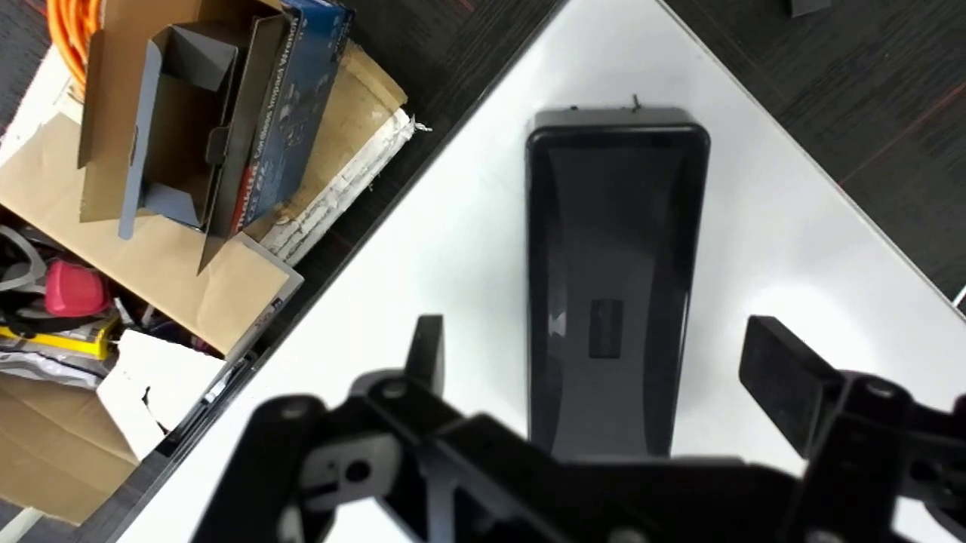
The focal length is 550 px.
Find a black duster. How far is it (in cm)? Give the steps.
Position in the image: (611, 249)
Edge pixels: (527, 283), (691, 283)
Apparent size = 691 - 527 = 164 px
Real size ~ 4.8 cm
Depth = focal length * real size / apparent size = 550 * 4.8 / 164 = 16.1 cm
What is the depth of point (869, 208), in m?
1.190
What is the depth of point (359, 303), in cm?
20.1
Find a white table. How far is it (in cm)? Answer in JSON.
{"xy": [459, 249], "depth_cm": 18.7}
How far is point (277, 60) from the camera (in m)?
0.750
